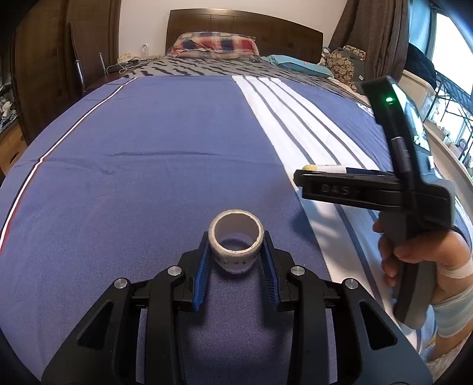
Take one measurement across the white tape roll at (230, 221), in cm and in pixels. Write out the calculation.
Actual span ≈ 3.1 cm
Edge pixels: (208, 239), (262, 239)
Apparent span = 262 − 208 = 54 px
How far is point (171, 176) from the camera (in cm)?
18.5
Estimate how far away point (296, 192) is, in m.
0.192
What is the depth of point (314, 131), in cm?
31.7
